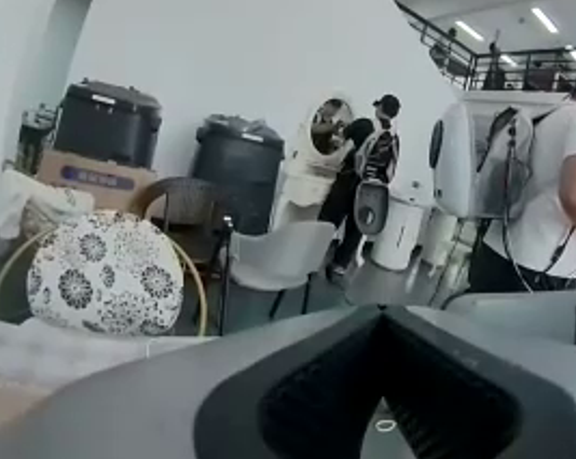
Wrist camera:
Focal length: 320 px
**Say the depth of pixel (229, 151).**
200 centimetres

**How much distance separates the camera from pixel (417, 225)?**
315 centimetres

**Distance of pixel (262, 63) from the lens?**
249 centimetres

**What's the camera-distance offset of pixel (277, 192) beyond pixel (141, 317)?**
169 centimetres

